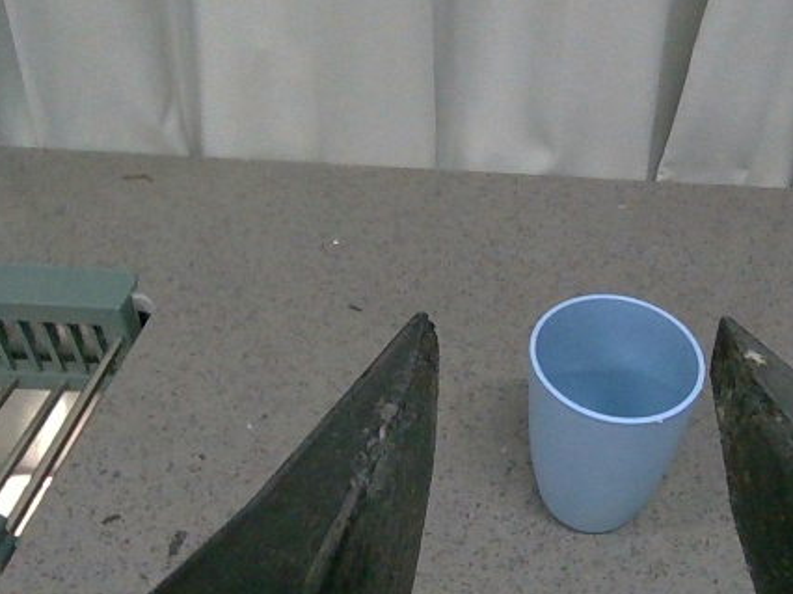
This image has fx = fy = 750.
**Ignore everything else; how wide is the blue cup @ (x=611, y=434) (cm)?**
7.3

